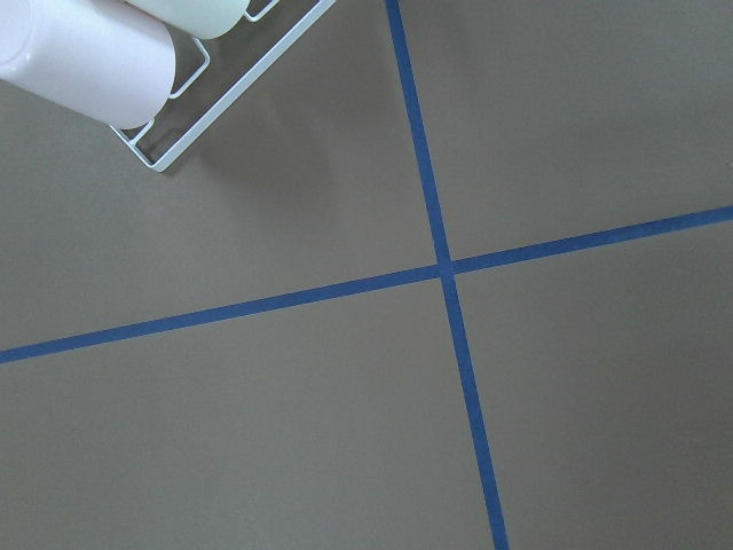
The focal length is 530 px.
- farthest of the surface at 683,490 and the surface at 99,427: surface at 99,427
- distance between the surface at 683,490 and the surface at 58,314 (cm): 47.3
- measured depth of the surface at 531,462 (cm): 36.8
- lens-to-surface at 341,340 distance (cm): 39.0
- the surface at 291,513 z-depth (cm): 38.8
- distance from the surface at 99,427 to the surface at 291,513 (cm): 16.3
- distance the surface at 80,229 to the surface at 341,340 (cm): 22.6
